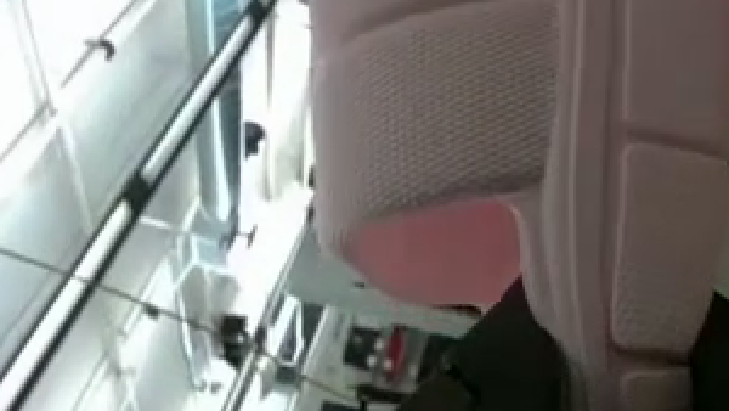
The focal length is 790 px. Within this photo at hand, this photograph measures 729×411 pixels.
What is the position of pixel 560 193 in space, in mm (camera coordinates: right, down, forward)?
(20, -1, 78)

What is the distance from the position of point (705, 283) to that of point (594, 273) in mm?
12

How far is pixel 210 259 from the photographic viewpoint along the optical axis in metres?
5.063

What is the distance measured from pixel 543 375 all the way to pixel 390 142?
0.033 metres

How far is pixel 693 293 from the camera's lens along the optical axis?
75 millimetres

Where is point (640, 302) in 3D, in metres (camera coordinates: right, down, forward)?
(0.027, 0.010, 0.075)

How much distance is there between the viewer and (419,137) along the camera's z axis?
89 millimetres

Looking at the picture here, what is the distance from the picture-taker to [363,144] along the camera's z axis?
0.094 metres

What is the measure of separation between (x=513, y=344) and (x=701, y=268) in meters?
0.020

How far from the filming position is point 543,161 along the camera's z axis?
8.2 cm

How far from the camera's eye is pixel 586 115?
0.078m

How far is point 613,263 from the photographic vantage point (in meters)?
0.076

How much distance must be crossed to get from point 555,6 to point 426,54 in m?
0.016

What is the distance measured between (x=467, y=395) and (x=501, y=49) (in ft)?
0.124

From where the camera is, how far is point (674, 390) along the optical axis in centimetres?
7.5

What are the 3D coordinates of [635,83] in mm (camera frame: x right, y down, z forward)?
(28, -13, 77)

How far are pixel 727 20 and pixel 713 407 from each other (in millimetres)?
41

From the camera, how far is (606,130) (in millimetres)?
77
